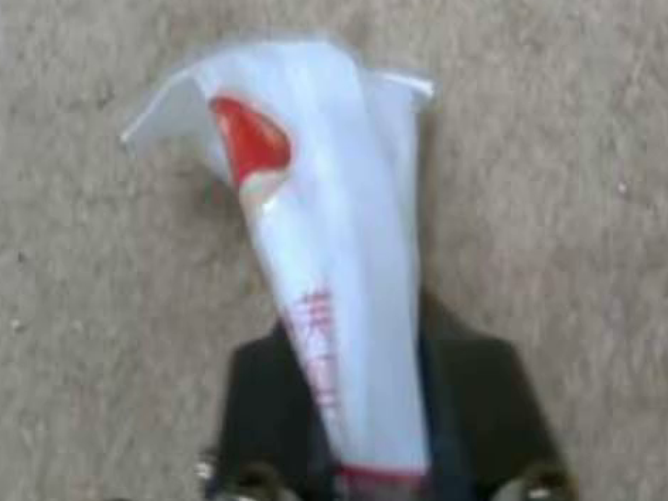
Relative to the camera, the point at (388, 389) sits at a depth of 105 millimetres.
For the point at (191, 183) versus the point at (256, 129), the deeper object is the point at (191, 183).
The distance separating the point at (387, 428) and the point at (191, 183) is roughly 84 millimetres.
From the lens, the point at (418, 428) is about 104 millimetres away.
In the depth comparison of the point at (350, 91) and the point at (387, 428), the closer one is the point at (387, 428).
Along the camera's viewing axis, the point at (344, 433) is 101 millimetres out.
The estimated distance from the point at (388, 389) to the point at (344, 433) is 9 millimetres.
